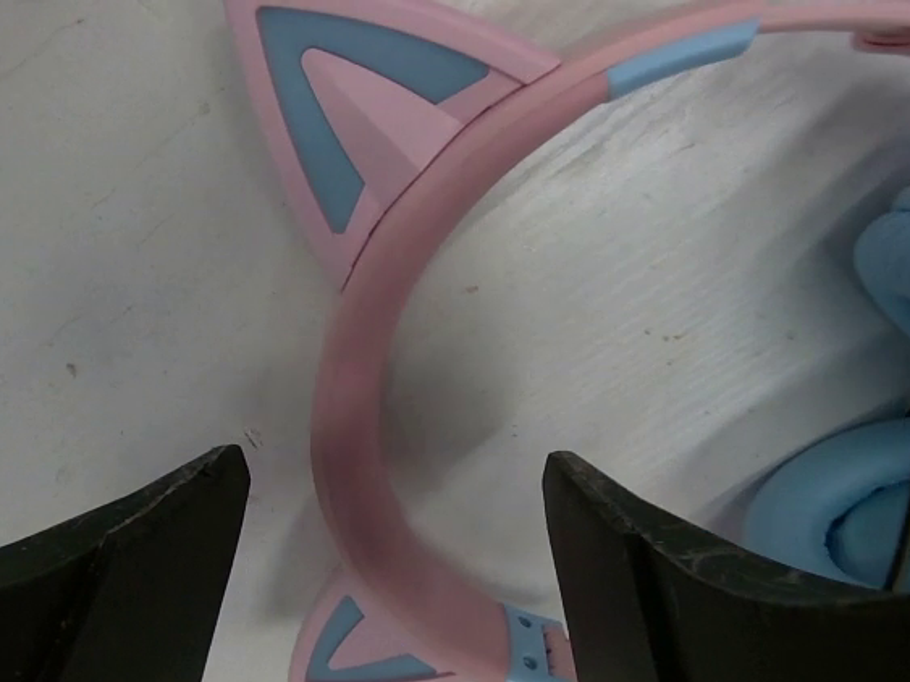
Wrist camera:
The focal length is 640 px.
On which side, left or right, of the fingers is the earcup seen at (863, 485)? Right
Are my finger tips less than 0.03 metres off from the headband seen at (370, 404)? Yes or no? Yes
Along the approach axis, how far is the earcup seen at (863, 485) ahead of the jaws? 1.0 centimetres
